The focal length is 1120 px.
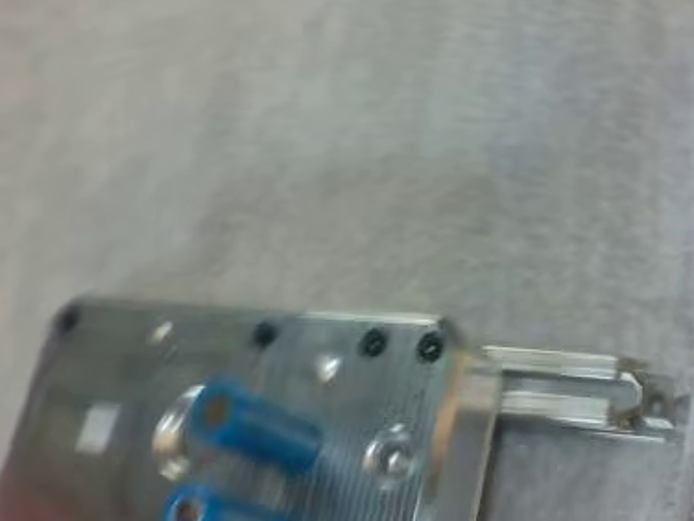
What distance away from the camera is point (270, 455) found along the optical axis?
359 millimetres

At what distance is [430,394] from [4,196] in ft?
1.063

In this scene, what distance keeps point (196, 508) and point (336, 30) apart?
0.267 meters

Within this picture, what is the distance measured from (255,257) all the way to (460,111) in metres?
0.110

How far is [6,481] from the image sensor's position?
0.441 m

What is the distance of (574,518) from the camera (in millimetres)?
377

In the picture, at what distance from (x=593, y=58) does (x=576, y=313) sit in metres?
0.110

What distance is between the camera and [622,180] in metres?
0.420

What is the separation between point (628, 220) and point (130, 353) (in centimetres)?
19.4

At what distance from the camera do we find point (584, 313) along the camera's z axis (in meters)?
0.406

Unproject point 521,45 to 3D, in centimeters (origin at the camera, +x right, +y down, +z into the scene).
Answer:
(7.3, -9.0, 47.1)

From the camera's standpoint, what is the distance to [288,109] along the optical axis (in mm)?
525

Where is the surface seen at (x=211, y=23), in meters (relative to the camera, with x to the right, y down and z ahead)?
(-0.066, -0.117, 0.575)

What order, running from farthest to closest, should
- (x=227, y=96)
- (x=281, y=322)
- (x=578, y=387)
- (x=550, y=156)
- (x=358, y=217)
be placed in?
(x=227, y=96)
(x=358, y=217)
(x=550, y=156)
(x=281, y=322)
(x=578, y=387)

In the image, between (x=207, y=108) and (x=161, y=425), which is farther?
(x=207, y=108)

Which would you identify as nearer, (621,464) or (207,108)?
(621,464)

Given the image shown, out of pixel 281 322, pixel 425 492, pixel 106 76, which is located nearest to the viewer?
pixel 425 492

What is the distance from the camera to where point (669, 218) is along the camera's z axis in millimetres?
404

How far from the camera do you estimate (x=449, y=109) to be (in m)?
0.477

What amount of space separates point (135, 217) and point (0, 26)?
18.4cm

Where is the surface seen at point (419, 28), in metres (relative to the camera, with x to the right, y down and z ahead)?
(0.033, -0.102, 0.504)

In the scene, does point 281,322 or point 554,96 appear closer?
point 281,322

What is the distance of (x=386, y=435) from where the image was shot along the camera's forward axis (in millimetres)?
362
